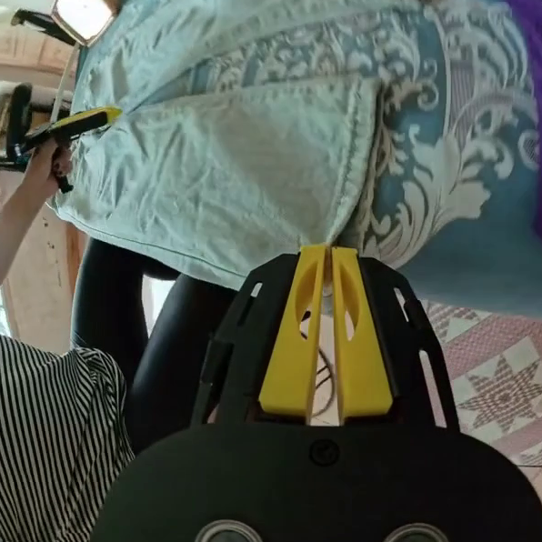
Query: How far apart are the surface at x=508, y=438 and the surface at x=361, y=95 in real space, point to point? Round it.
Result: 39 in
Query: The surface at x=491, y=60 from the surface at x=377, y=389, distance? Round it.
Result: 10 in
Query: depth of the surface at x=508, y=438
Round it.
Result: 18 in
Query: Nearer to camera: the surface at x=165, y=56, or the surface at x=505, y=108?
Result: The surface at x=505, y=108
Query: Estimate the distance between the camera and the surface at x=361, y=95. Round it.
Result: 6 in
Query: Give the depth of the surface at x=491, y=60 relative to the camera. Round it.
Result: 4 in
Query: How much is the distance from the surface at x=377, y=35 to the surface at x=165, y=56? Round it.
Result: 15 in
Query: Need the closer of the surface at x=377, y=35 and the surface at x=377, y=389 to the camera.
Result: The surface at x=377, y=389
